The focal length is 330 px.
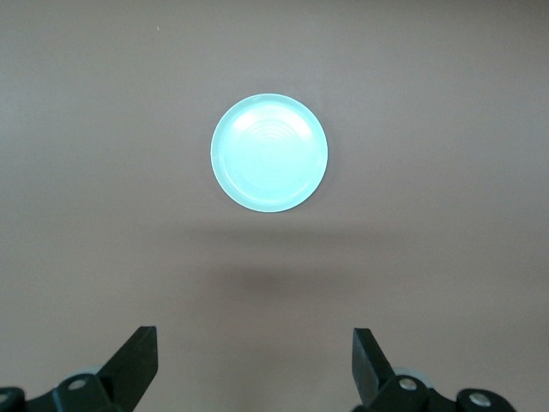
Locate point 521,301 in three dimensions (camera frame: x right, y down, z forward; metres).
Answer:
(0.411, 0.155, 0.555)

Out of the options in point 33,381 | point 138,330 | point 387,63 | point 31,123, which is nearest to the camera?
point 138,330

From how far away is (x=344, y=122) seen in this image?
525mm

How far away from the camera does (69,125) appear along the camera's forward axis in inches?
21.39

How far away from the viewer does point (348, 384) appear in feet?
1.940

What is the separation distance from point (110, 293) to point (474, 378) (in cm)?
66.0

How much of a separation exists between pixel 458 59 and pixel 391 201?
0.237 m

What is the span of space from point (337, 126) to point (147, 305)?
0.448 metres

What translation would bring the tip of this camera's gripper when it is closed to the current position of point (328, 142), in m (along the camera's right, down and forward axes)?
(0.093, -0.169, 0.366)

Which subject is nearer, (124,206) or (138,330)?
(138,330)

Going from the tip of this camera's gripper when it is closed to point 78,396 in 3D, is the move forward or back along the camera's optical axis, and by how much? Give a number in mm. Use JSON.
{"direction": "back", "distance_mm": 66}

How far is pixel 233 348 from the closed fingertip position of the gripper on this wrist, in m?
0.470

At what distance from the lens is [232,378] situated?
0.599m

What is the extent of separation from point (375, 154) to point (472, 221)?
194 mm

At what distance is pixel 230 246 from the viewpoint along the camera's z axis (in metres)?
0.563

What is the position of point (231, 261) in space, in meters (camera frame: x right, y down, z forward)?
(-0.078, 0.088, 0.566)

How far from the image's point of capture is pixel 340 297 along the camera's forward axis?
56.7 cm

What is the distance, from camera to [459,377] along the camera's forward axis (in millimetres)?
579

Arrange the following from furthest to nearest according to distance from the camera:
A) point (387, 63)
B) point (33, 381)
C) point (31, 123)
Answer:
point (33, 381) > point (31, 123) > point (387, 63)

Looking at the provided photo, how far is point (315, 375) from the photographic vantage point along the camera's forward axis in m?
0.591

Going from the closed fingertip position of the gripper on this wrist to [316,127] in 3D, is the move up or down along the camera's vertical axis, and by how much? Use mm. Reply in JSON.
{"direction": "up", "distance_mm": 191}

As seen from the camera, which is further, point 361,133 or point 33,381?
point 33,381

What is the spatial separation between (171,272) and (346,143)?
365mm

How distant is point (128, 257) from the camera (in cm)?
57.3

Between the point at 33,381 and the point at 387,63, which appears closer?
the point at 387,63

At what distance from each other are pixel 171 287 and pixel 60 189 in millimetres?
250

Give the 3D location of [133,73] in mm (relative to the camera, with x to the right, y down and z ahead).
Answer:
(-229, -217, 527)
